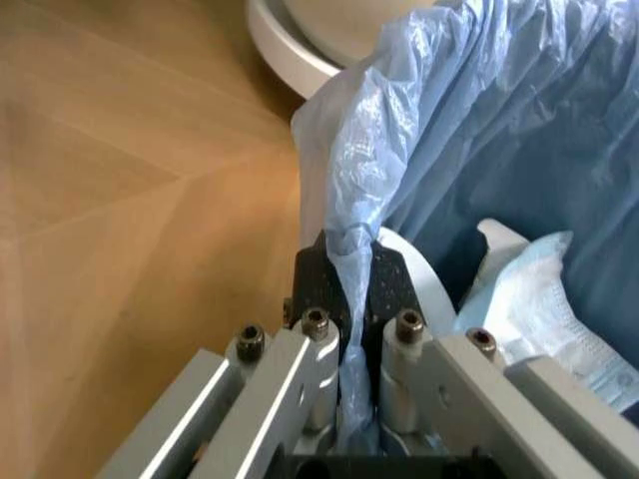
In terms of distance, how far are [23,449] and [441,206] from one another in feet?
1.31

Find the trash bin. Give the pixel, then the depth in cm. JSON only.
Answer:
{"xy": [479, 150], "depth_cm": 18.3}

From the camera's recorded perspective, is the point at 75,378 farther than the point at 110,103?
No

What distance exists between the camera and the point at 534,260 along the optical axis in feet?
0.65

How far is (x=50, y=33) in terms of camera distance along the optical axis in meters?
0.51

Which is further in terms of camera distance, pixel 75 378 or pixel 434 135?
pixel 75 378

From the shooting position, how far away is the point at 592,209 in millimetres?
184

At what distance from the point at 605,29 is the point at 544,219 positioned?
0.09 meters

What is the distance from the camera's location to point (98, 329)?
34.9cm

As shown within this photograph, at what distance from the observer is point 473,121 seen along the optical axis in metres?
0.17

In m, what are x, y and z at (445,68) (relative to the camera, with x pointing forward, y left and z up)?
(0.130, -0.052, 0.052)

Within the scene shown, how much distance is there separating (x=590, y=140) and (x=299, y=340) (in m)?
0.18

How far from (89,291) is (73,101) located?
0.24 m

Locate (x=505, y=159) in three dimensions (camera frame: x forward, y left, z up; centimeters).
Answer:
(19.0, -11.1, 3.6)

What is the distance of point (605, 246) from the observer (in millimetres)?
185

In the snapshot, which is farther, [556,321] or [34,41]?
[34,41]

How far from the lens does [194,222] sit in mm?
421

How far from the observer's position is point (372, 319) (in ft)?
0.32
